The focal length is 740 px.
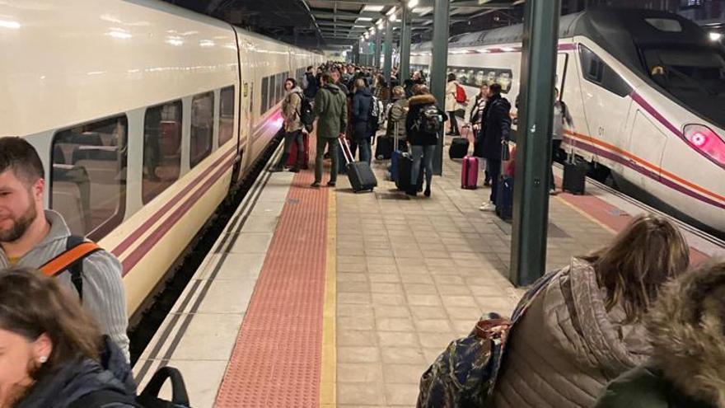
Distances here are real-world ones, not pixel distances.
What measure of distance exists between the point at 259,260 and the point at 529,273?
2.38 metres

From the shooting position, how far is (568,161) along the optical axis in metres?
12.0

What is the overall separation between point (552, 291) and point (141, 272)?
11.0ft

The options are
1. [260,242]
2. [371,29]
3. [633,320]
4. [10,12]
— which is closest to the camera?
[633,320]

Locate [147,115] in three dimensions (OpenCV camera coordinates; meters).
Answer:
(-1.41, -0.58, 4.83)

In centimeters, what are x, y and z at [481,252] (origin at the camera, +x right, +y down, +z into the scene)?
(118, 48, 731)

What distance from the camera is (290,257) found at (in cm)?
679

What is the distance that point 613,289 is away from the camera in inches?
83.1

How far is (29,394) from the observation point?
1.48 m

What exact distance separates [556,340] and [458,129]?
1663 centimetres

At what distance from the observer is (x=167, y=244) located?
5.63m

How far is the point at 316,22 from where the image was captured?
104ft

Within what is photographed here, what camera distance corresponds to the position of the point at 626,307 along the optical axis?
2.05 meters

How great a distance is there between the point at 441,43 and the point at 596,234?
4857 millimetres

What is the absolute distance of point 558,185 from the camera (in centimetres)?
1116

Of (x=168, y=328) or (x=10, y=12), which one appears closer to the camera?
(x=10, y=12)

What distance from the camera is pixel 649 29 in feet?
34.9

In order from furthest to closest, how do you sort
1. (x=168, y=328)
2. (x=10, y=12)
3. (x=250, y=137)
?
1. (x=250, y=137)
2. (x=168, y=328)
3. (x=10, y=12)

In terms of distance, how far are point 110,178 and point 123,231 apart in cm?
36

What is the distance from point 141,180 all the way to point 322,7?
1971 cm

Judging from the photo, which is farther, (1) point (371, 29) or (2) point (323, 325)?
(1) point (371, 29)

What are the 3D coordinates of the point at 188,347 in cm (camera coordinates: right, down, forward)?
(-110, 91, 466)

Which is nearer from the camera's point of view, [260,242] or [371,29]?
[260,242]
